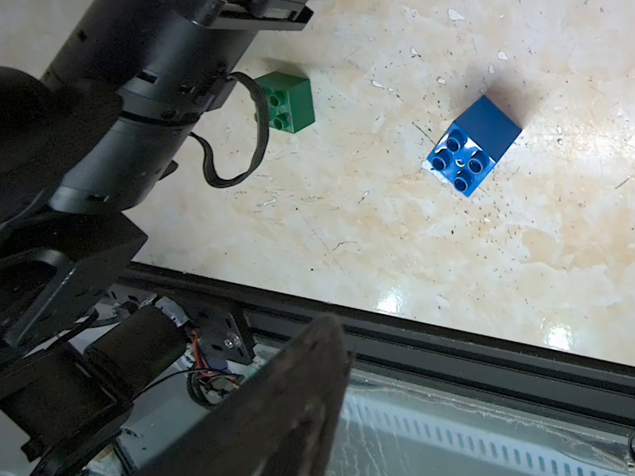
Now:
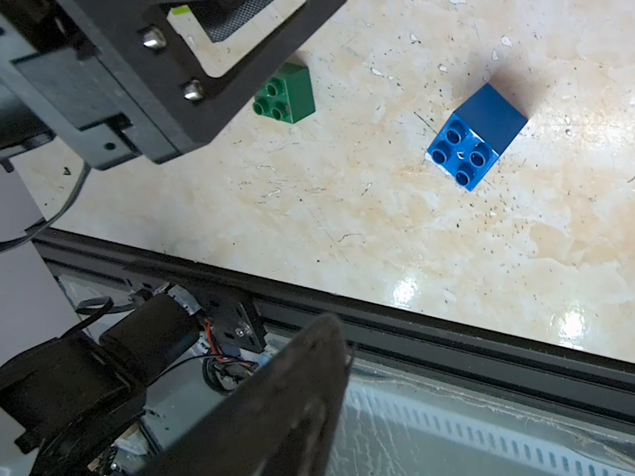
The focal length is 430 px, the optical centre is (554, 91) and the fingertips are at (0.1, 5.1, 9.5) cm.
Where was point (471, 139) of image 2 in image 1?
[469, 147]
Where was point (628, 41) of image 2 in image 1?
[615, 56]
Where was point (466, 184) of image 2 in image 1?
[463, 190]
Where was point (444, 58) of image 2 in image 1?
[443, 71]
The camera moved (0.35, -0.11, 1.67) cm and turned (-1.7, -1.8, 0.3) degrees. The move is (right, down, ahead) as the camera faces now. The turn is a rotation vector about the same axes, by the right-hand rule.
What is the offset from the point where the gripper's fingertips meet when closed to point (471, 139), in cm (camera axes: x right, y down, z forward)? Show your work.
Same point in image 1: (469, 147)
Lens distortion: small
With the camera's turn undone = (469, 147) rotated by (1.7, 1.8, -0.3) degrees = (483, 134)
Parallax in x = 483 − 471 = 12 px
Pixels from centre = 483 − 554 = -71 px
Depth = (focal length × move right − pixels from centre × move ahead) / parallax = (430 × 0.35 − (-71) × 1.67) / 12 = (150.5 − (-118.57)) / 12 = 269.07 / 12 = 22.4 cm
Right of the camera = (x − centre x) × depth / focal length = (471 − 554) × 22.4 / 430 = -4.3 cm
Down from the camera = (y − centre y) × depth / focal length = (139 − 91) × 22.4 / 430 = 2.5 cm
From the fingertips = (right, down, depth) − fingertips = (-4.3, 2.5, 22.4) − (0.1, 5.1, 9.5) = (-4.4, -2.6, 12.9) cm
Between the fingers? no
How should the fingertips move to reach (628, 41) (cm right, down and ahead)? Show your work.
Same point in image 1: (615, 56)
Lens distortion: small
With the camera's turn undone = (615, 56) rotated by (1.7, 1.8, -0.3) degrees = (629, 43)
Parallax in y = 43 − 41 = 2 px, too small to triangulate
Depth ≈ 21.3 cm
Right of the camera ≈ 3.7 cm
Down from the camera ≈ -2.3 cm
From the fingertips = (right, down, depth) − fingertips = (3.7, -2.3, 21.3) − (0.1, 5.1, 9.5) = (3.6, -7.4, 11.8) cm
Between the fingers? no
